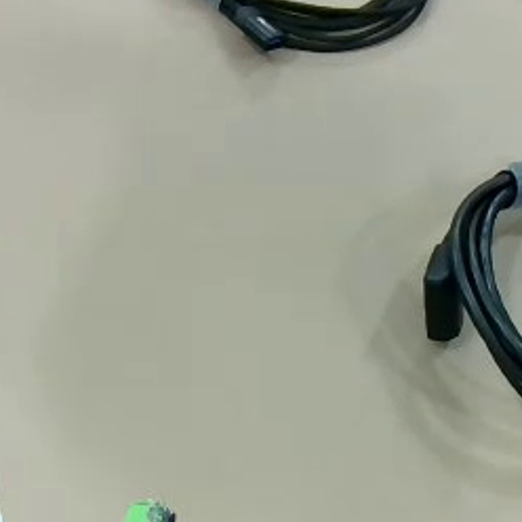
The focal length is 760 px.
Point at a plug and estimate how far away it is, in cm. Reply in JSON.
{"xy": [440, 289], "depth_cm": 35.1}
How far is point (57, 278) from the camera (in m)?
0.361
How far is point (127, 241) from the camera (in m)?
0.372
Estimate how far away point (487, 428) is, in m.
0.361
